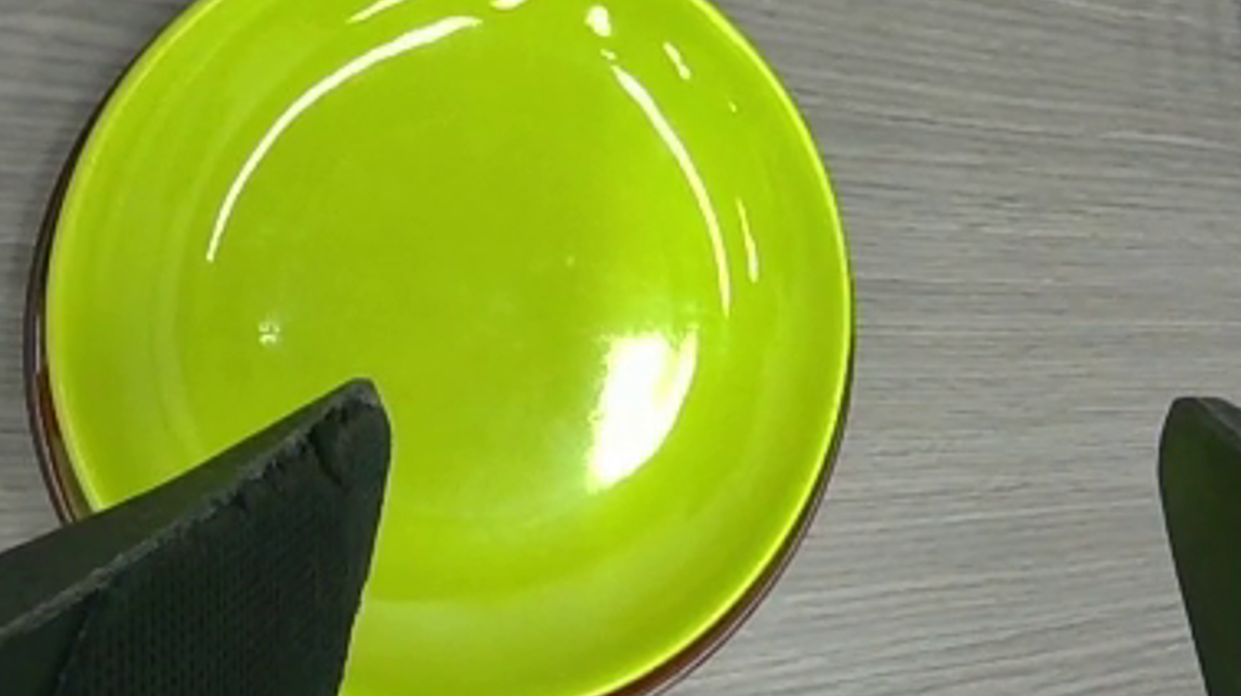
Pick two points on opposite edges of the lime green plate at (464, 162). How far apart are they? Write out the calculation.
True size ≈ 15.1 cm
Edge pixels: (144, 53), (766, 579)
Size in the image = √((766 − 144)² + (579 − 53)²) = 815 px
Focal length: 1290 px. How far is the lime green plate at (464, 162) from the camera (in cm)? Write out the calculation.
Depth = focal length × true size / size in the image = 1290 × 15.1 / 815 = 23.9 cm
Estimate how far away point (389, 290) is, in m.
0.244
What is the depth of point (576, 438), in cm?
26.2
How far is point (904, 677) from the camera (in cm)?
31.3
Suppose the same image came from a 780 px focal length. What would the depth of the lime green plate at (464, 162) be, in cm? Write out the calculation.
Depth = focal length × true size / size in the image = 780 × 15.1 / 815 = 14.5 cm
